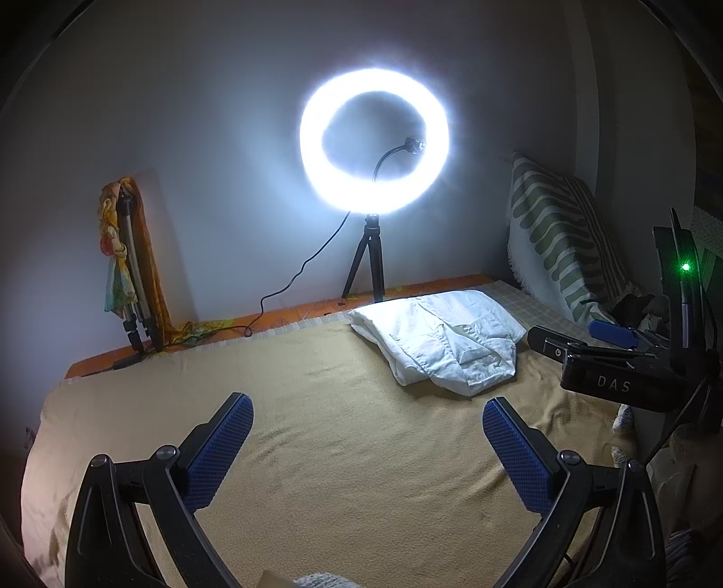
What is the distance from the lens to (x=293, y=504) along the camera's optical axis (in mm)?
224

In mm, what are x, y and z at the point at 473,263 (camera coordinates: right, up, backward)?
(324, 146, -774)

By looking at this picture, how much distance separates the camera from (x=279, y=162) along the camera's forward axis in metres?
0.44

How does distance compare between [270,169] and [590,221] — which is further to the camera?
[590,221]

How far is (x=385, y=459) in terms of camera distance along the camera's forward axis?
0.28 meters

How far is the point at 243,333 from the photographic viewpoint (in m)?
0.49

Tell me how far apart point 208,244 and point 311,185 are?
227 mm

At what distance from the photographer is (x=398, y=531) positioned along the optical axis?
205 mm

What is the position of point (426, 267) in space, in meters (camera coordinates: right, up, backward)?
(0.163, 0.118, -0.710)

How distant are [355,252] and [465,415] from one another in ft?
1.31

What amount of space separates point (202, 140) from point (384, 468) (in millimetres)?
567

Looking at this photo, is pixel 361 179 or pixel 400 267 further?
pixel 400 267

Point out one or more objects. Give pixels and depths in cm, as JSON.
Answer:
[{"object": "tan blanket", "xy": [280, 407], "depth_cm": 34.1}]

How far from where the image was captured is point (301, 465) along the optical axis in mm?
268

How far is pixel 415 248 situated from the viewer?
670mm

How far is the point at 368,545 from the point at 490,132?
887mm

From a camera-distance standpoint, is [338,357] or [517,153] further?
[517,153]

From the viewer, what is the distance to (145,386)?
34.2 cm
